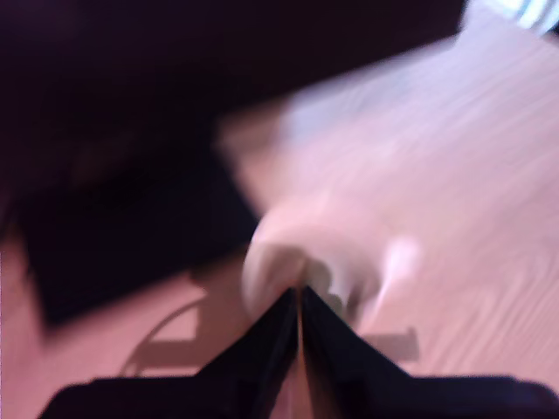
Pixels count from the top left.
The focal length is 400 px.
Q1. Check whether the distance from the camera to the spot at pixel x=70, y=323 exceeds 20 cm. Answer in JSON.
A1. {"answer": true}

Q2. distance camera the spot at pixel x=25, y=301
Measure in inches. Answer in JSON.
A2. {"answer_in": 11.3}

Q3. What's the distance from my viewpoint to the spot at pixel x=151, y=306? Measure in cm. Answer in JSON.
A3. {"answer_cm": 28.6}

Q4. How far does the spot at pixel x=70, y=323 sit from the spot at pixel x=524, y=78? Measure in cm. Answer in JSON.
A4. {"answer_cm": 49.5}

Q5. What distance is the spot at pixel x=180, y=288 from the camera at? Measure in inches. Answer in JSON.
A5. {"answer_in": 11.6}

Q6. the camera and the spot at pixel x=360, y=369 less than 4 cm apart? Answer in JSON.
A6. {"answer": false}

